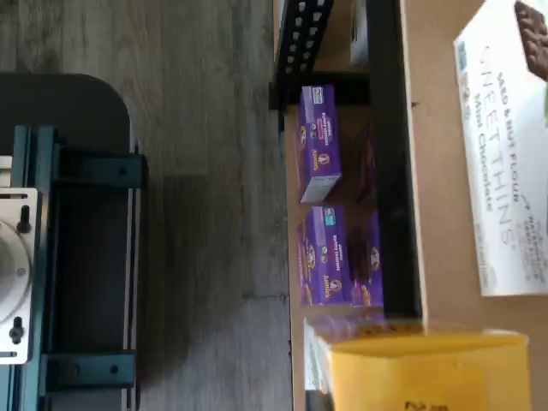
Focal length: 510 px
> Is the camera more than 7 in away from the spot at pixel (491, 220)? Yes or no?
Yes.
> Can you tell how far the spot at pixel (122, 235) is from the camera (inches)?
25.8 in from the camera.
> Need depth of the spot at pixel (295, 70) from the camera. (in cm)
87.1 cm, roughly.
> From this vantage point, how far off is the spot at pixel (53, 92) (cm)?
Close to 68.2 cm.
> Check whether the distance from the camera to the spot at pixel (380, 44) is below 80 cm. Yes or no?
Yes.
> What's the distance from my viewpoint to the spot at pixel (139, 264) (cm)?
Roughly 72.6 cm.
